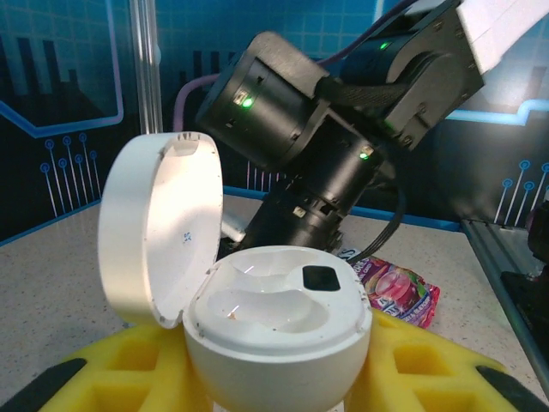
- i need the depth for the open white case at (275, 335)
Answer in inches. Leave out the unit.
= 2.2
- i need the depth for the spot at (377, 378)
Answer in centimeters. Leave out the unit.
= 5.7
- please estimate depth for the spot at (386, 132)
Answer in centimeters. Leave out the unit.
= 20.2
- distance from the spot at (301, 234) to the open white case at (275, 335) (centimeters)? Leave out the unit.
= 16.2
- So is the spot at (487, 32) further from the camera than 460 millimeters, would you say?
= nope
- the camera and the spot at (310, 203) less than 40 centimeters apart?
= yep
